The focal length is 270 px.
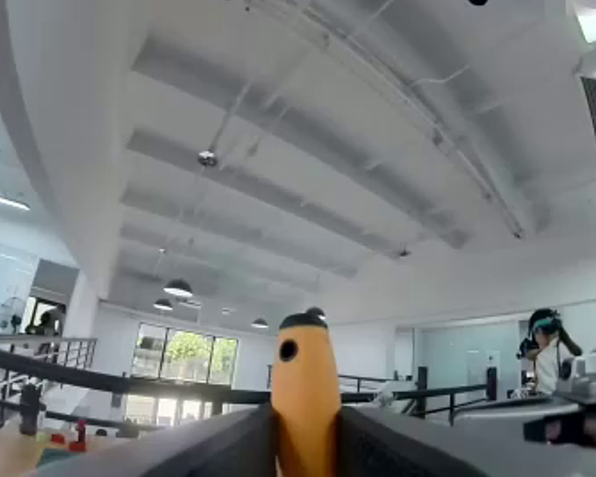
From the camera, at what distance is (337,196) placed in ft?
14.628

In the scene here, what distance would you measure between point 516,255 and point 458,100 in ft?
10.737

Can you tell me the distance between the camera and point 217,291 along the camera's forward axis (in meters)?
7.388

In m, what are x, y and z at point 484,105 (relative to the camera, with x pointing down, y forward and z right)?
(-1.326, 2.208, 1.780)

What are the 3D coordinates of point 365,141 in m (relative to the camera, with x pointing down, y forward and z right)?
(-1.197, 3.200, 0.819)

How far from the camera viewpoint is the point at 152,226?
223.85 inches

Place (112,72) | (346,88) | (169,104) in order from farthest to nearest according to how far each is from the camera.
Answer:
(169,104)
(346,88)
(112,72)

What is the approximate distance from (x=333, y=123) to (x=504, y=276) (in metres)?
3.904

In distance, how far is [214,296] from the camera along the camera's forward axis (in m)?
7.302

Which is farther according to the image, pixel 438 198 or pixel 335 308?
pixel 335 308

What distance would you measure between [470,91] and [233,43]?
2.248m

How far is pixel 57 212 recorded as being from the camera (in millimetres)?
2178

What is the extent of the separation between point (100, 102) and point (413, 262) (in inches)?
234.98

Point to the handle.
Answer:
(305,435)

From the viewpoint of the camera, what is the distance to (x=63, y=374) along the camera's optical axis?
3.024 feet

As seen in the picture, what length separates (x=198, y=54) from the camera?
7.799 ft

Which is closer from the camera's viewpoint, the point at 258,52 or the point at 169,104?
the point at 258,52

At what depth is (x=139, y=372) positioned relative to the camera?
6.151m
